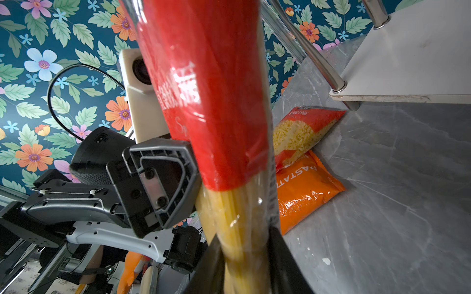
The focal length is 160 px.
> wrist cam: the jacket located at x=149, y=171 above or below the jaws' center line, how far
I can't spot any jacket.
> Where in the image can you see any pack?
x=229, y=127
